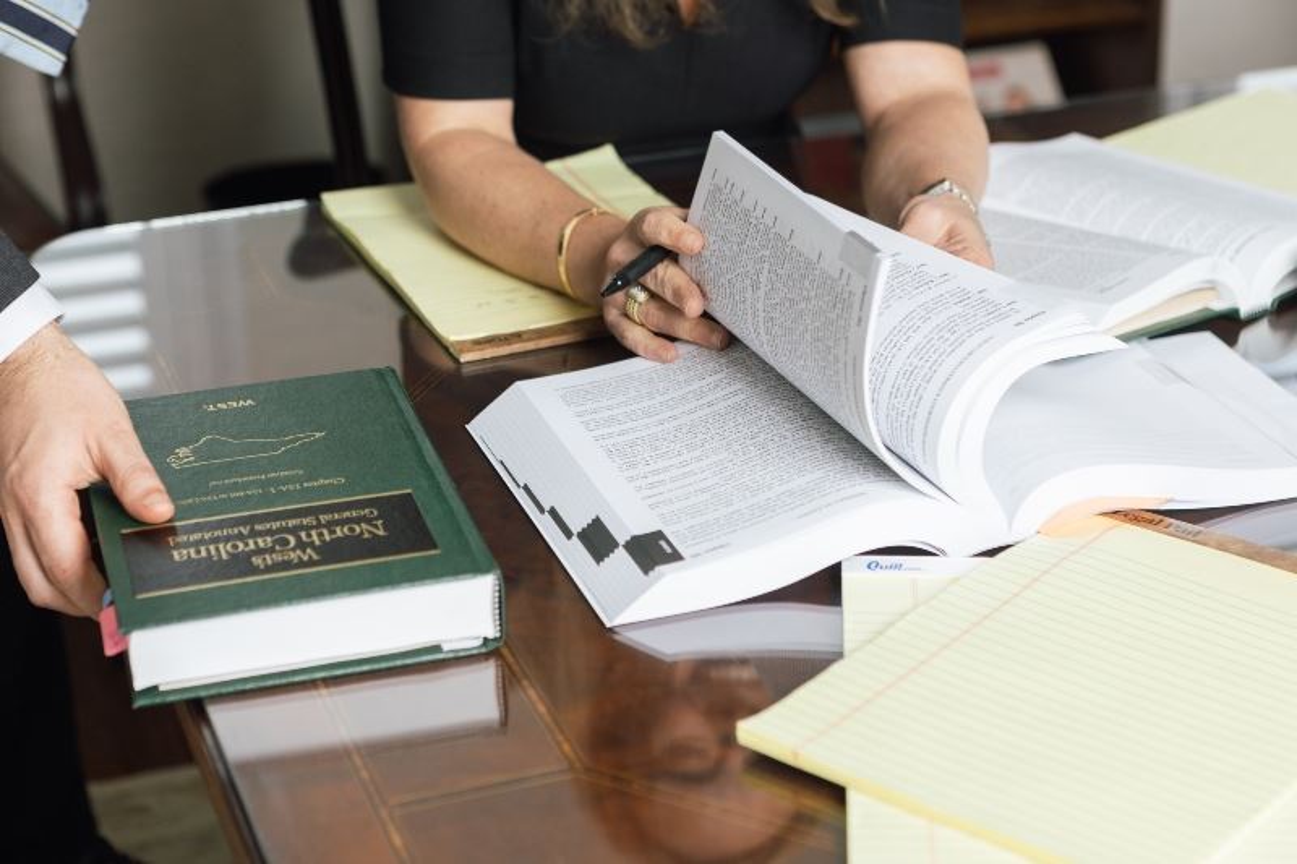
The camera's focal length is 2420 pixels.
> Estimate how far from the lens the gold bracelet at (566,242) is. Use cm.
150.1 cm.
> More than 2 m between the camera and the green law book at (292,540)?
No.
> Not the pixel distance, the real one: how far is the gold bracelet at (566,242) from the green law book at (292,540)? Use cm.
39.4 cm.
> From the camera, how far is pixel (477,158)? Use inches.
63.6 in.
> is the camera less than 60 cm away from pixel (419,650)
No.
